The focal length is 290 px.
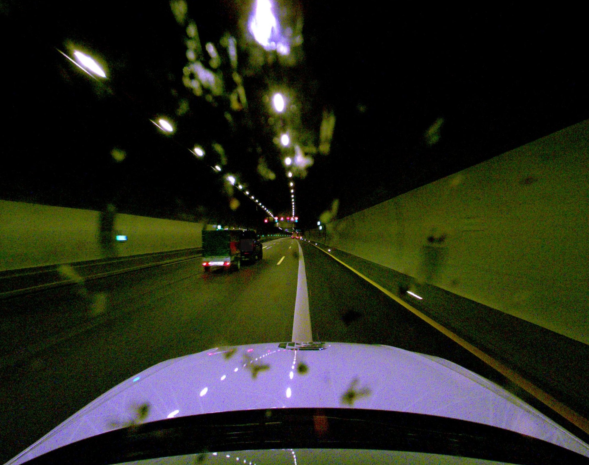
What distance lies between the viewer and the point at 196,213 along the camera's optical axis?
111 feet

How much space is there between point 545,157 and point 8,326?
9.25m

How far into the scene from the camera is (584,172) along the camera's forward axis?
3.97 m

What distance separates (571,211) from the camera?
4234 mm

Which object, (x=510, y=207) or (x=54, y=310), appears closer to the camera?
(x=510, y=207)

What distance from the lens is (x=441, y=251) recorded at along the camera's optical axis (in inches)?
326

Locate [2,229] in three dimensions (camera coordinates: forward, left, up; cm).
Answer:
(1249, 1246, 11)

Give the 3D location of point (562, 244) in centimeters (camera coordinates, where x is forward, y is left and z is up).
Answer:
(439, -413, -19)

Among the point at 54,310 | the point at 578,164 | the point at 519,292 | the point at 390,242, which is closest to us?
the point at 578,164

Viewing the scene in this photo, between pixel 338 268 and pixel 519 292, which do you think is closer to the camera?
pixel 519 292

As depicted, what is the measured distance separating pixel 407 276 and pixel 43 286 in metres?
11.3

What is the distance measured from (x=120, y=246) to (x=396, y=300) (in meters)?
20.0

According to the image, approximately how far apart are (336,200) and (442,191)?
16523 millimetres

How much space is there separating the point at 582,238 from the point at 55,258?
774 inches

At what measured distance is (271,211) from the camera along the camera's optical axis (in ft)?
250

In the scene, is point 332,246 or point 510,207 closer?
point 510,207

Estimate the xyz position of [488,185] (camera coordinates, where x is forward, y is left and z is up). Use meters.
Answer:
(5.98, -4.06, 0.97)

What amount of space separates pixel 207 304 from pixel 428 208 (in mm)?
7009

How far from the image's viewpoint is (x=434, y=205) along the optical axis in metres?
8.53

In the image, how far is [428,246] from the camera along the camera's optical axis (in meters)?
9.13

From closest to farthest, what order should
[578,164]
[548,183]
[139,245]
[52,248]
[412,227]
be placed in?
[578,164], [548,183], [412,227], [52,248], [139,245]

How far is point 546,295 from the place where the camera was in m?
4.56

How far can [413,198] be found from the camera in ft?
32.5
